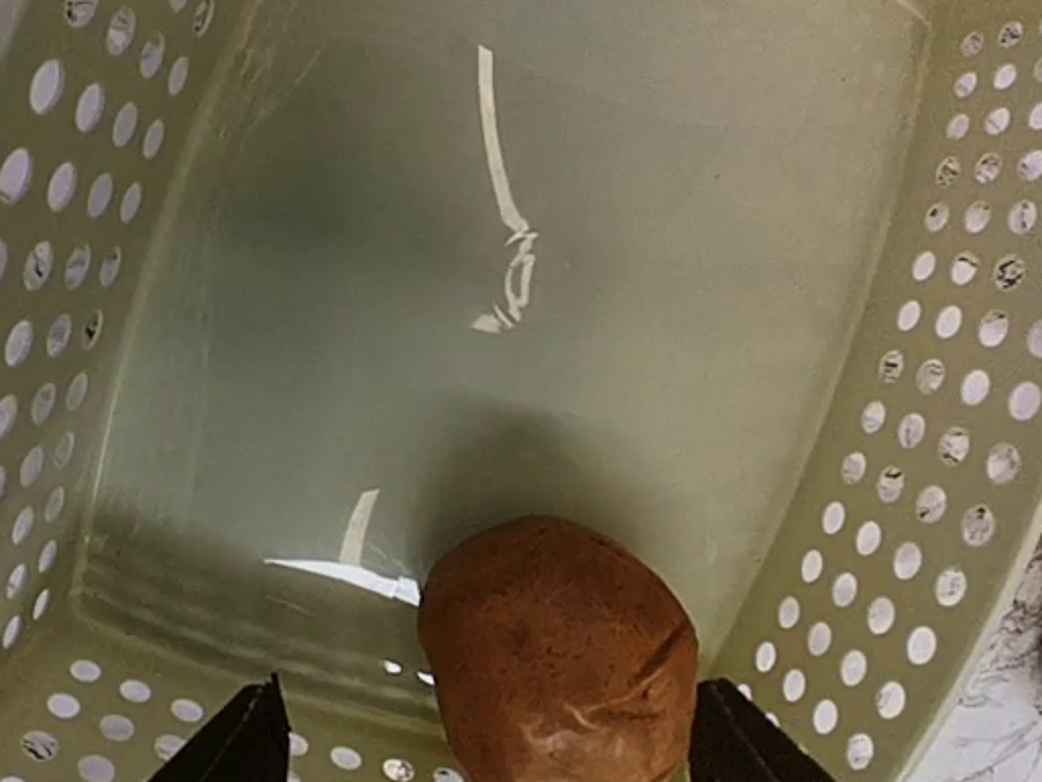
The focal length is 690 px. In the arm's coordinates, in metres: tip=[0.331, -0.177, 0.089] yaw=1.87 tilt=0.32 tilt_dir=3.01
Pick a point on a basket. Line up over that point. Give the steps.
Basket: pixel (397, 206)
Where the gripper would land: (445, 536)
Offset right in the picture ≈ -0.008 m
Offset up in the picture ≈ 0.081 m
Picture right, in the arm's axes = (cos(yaw), sin(yaw)) = (cos(1.87), sin(1.87)) = (-0.295, 0.956)
Picture up, in the arm's axes = (-sin(yaw), cos(yaw)) = (-0.956, -0.295)
Move = offset right × picture right + offset up × picture up = -0.008 × (-0.295, 0.956) + 0.081 × (-0.956, -0.295) = (-0.075, -0.032) m
Goal = tip + move = (0.331, -0.177) + (-0.075, -0.032) = (0.256, -0.209) m
Length of the move = √((-0.075)² + (-0.032)²) = 0.082 m
Lined up already (within 0.02 m)? 0.082 ≥ 0.02, so no
